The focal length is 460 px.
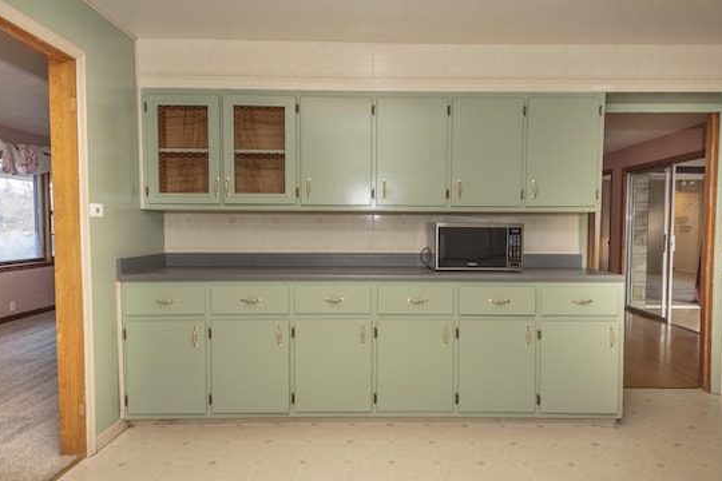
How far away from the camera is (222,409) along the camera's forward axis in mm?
2728

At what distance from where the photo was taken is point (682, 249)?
5.81 m

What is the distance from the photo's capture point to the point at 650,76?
9.61 ft

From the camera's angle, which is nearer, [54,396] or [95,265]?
[95,265]

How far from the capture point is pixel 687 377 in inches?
140

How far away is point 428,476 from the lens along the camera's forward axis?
2191 millimetres

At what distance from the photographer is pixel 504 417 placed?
2.73 metres

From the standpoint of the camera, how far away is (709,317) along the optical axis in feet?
10.8

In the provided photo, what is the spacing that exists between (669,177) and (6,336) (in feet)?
25.5

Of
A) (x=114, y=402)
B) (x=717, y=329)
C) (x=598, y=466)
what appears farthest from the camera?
(x=717, y=329)

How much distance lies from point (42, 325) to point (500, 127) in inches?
220

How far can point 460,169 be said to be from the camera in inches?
114

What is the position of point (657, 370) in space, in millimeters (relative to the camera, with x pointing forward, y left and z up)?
(3720, -2468, -1086)

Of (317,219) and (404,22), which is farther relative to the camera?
(317,219)

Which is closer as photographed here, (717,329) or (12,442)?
(12,442)

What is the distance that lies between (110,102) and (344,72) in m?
1.37

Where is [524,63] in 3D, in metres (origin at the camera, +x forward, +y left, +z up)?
(2.95, -1.05, 1.13)

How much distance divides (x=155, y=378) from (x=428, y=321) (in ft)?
5.39

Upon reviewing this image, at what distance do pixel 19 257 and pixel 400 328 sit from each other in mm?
5754

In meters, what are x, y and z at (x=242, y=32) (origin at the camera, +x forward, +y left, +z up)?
(2.88, 0.72, 1.27)

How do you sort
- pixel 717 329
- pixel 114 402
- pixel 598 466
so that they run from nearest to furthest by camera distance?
pixel 598 466 < pixel 114 402 < pixel 717 329

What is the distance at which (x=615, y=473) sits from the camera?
219 cm

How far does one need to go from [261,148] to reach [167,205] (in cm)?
69
